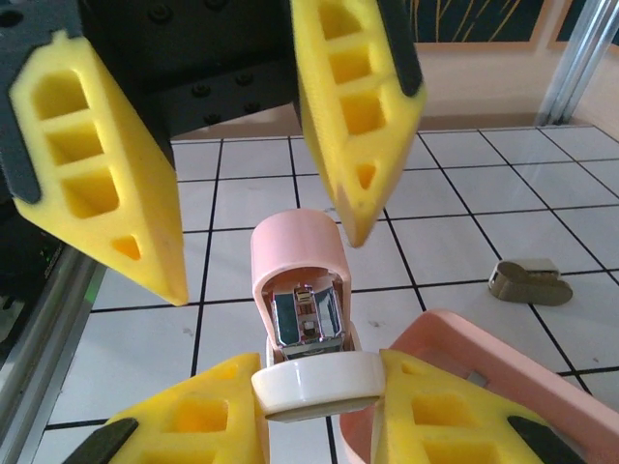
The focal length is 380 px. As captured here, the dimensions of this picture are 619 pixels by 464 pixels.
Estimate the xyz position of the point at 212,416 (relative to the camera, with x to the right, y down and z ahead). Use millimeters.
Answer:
(-17, 32, 67)

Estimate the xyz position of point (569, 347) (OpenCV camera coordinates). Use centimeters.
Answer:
(21.9, 9.4, 31.8)

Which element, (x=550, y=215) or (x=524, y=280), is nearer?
(x=524, y=280)

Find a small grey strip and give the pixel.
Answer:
(476, 378)

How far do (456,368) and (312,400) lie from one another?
0.272 m

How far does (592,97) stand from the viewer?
62.2cm

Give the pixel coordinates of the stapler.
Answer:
(296, 253)

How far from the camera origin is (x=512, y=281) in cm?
33.8

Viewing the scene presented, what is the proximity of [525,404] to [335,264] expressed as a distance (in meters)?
0.274

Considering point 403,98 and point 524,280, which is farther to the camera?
point 524,280

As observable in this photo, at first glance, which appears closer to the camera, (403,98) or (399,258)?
(403,98)

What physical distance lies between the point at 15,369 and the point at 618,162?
742mm

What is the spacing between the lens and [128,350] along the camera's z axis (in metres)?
0.312

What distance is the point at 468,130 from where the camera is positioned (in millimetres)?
603

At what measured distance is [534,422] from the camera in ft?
0.198

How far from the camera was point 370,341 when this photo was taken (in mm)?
321

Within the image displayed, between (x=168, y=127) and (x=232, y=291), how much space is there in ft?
0.775

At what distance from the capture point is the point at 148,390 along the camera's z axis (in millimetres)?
288

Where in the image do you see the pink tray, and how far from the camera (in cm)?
(514,371), 27.0 cm

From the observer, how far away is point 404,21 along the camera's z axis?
3.58 inches
